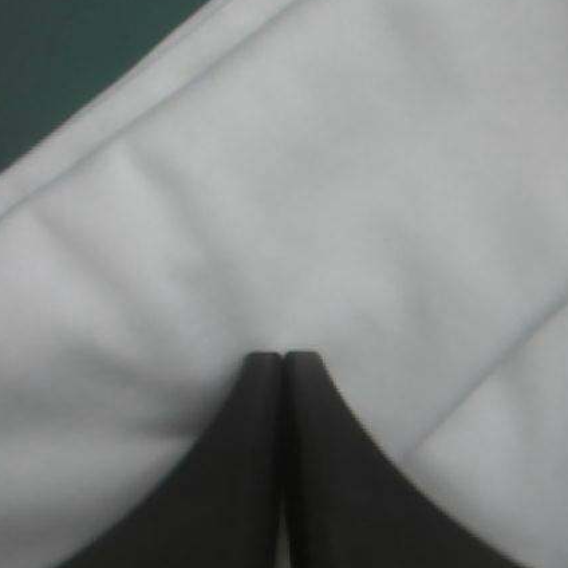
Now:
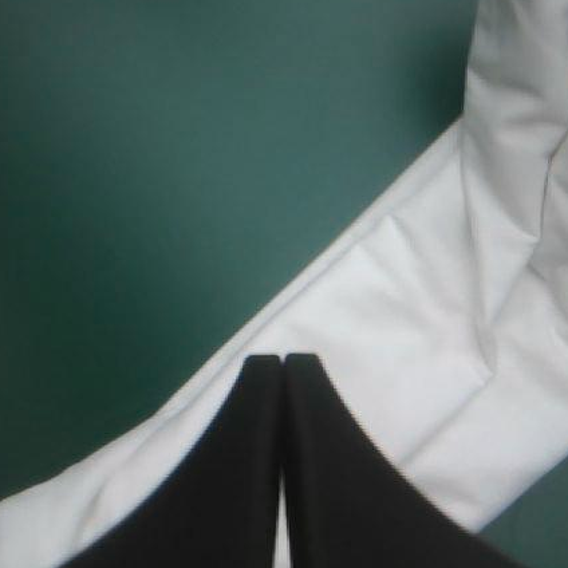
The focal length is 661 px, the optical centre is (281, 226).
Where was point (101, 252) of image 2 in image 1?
out of view
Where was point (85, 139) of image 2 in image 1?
out of view
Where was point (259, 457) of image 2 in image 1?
on the gripper
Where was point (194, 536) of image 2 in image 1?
on the gripper
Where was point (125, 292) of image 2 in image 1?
out of view
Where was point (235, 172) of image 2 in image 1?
out of view
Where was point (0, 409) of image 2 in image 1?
out of view
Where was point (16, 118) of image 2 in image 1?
out of view
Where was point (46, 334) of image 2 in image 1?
out of view
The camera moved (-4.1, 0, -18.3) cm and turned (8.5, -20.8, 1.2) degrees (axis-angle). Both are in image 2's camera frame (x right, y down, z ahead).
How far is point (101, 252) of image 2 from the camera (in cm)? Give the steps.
Same point in image 1: out of view, so can't triangulate
Depth by eye ≈ 31.9 cm
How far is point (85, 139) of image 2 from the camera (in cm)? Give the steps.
Same point in image 1: out of view, so can't triangulate
Depth by eye ≈ 33.4 cm
